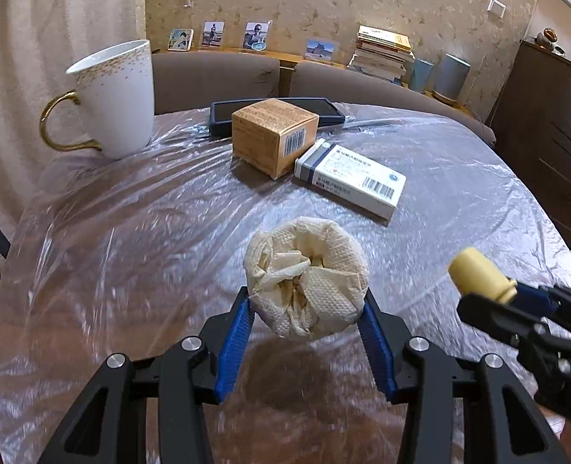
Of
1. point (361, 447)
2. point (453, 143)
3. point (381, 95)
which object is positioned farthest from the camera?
point (381, 95)

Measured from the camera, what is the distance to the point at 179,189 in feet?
0.70

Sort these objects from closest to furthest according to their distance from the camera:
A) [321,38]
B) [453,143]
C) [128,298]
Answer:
[128,298]
[453,143]
[321,38]

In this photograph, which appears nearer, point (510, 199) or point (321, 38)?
point (510, 199)

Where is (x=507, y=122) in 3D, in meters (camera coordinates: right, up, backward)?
(1.025, 0.518, -0.814)

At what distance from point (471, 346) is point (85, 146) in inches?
14.98

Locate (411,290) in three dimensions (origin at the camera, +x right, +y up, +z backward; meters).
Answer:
(0.091, -0.042, -0.171)

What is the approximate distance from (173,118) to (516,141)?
4.161 feet

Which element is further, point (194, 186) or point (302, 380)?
point (194, 186)

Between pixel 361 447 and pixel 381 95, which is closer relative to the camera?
pixel 361 447

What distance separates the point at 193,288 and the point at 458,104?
144.5 centimetres

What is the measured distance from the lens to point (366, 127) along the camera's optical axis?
0.31 metres

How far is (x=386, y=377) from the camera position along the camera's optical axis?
0.07 metres

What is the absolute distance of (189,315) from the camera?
148mm

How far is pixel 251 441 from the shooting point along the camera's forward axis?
0.10m

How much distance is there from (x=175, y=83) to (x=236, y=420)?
4.427 ft

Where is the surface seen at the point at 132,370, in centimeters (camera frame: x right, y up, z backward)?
(-5.0, -4.4, -6.5)

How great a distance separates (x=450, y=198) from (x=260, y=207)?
7.94 inches

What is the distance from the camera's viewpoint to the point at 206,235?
0.611ft

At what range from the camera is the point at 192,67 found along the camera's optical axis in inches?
39.00

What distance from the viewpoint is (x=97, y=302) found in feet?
0.47

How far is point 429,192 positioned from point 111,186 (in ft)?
1.05

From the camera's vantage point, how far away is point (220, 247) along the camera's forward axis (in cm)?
18.1
